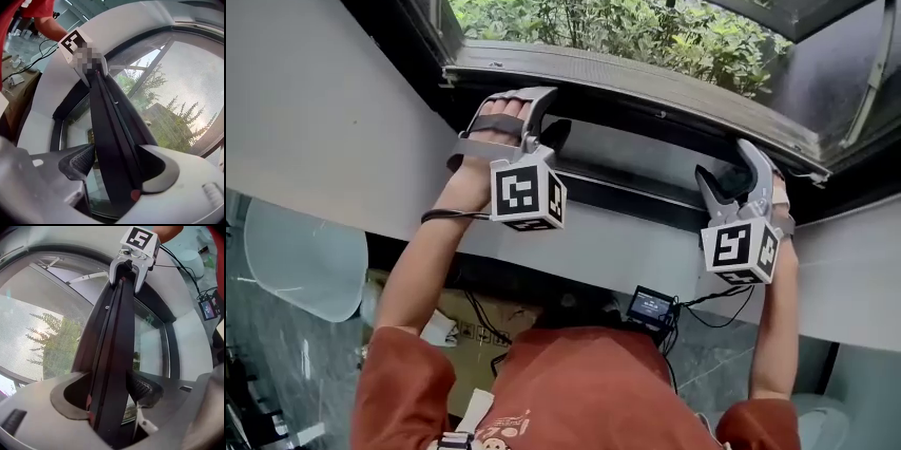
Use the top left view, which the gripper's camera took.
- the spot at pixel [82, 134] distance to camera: 832 mm
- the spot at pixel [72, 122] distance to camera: 732 mm
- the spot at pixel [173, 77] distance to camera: 313 mm
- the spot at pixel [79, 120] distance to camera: 734 mm
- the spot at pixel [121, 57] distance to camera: 362 mm
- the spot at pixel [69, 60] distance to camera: 147 mm
